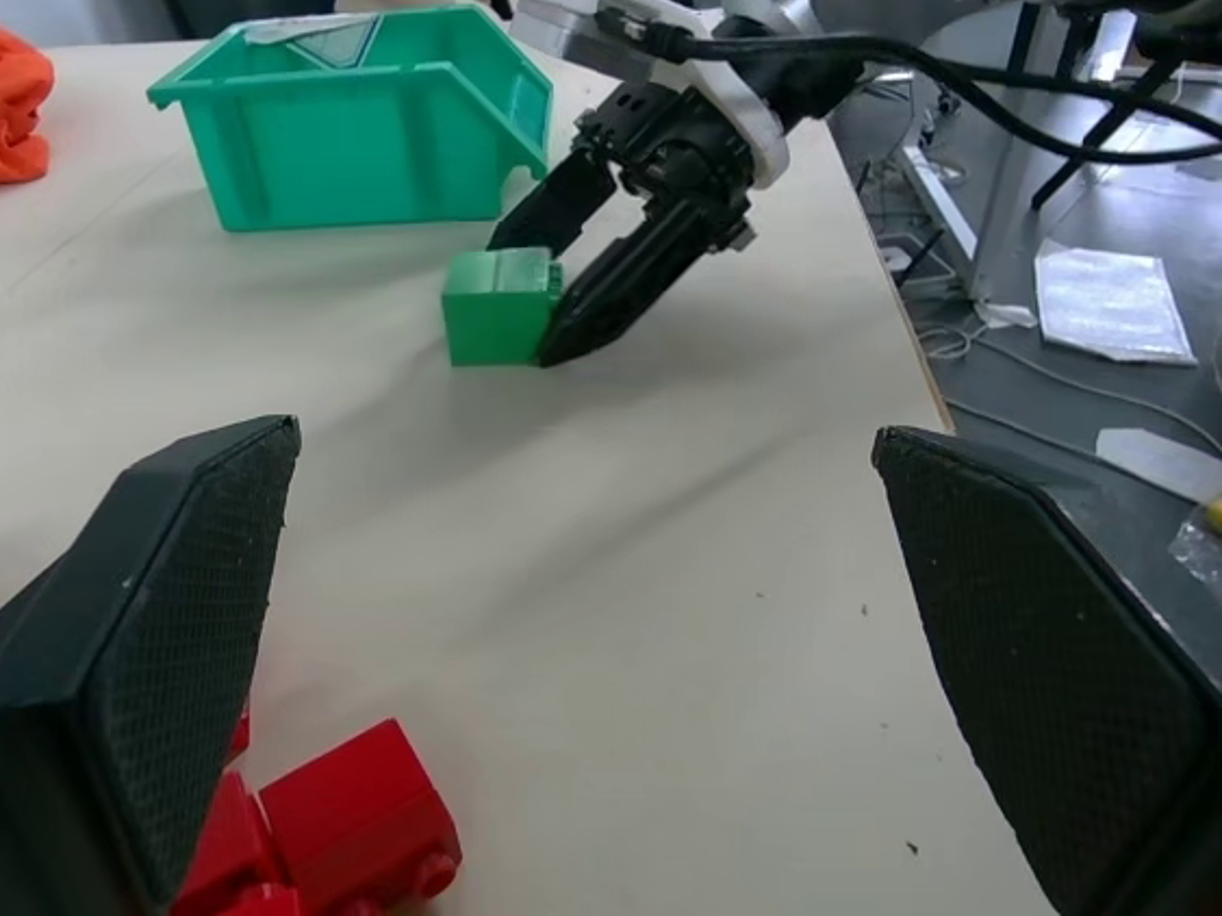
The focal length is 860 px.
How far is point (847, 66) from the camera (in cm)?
30.8
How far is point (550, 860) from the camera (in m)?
0.168
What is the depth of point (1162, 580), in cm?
6.5
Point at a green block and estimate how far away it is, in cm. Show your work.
Pixel: (495, 304)
Edges: (503, 250), (503, 365)
Size in the image = 365 − 250 = 115 px
True size ≈ 4.3 cm
Depth = focal length × true size / size in the image = 860 × 4.3 / 115 = 32.2 cm
